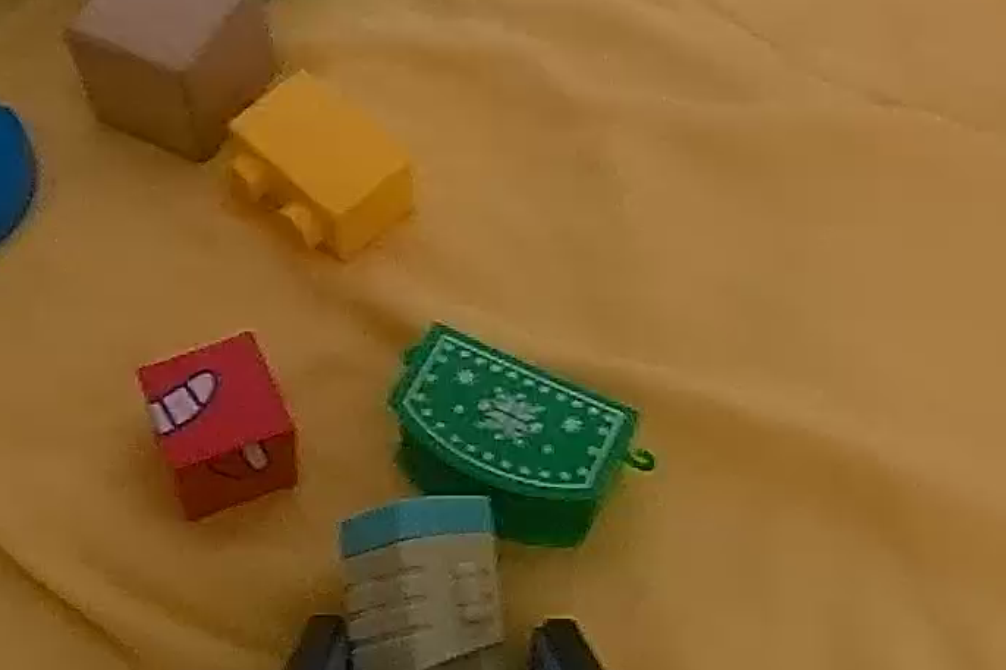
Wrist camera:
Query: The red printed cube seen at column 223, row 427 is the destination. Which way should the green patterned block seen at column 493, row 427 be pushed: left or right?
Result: Left
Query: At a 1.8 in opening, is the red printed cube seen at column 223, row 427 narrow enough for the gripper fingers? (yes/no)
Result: Yes
